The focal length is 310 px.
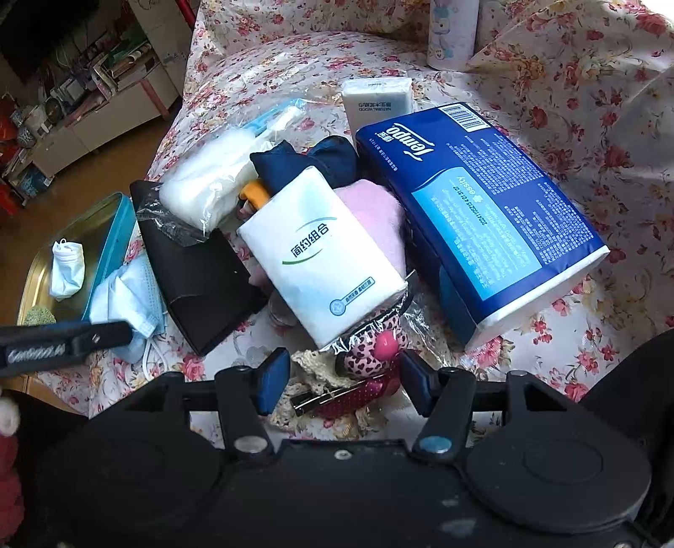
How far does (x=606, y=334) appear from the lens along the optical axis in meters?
0.163

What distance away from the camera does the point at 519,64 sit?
24.7cm

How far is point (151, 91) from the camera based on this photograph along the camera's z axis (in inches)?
44.90

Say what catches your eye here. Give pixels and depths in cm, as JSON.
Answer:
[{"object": "pink cloth", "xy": [379, 219], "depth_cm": 17.7}, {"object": "white tissue pack", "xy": [320, 253], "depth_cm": 14.5}, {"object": "leopard-print packet", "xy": [370, 340], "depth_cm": 14.2}]

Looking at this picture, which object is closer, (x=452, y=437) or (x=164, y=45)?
(x=452, y=437)

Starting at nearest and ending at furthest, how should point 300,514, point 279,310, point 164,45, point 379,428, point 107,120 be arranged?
1. point 300,514
2. point 379,428
3. point 279,310
4. point 164,45
5. point 107,120

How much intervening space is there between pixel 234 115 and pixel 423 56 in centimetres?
28.7

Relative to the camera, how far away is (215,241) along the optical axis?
22.8 cm

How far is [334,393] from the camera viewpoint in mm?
140

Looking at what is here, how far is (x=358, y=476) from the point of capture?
0.159 feet

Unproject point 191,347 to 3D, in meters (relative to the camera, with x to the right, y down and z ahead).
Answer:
(-0.121, 0.055, 0.219)

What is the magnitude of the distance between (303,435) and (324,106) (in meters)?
0.342

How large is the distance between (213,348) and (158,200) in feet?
0.402

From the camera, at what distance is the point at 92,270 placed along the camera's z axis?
313 millimetres

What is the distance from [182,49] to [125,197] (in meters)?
1.377

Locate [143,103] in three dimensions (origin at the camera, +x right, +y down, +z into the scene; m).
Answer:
(-1.045, -0.898, 1.186)

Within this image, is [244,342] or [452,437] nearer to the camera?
[452,437]

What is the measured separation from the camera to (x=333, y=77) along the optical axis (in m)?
0.376
